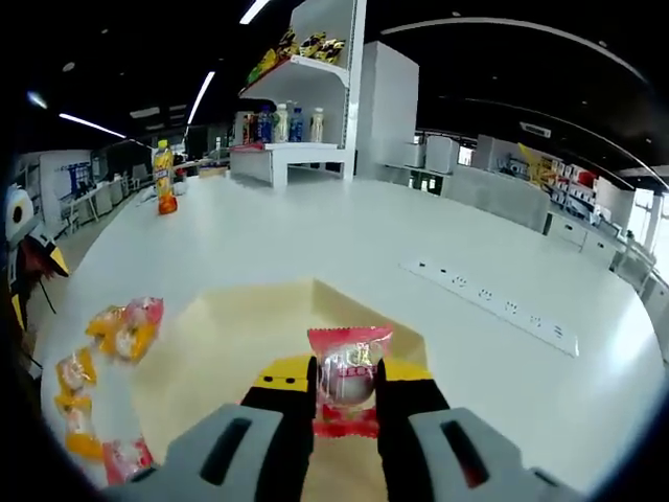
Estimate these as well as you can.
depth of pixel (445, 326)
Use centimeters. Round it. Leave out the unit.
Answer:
20
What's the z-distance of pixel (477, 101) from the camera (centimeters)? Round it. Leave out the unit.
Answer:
321
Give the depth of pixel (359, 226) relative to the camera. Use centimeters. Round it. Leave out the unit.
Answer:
44
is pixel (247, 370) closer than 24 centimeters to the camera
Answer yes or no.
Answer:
Yes.
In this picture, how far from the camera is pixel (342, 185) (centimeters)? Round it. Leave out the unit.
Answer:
85
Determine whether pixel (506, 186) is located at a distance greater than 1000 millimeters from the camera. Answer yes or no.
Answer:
No.
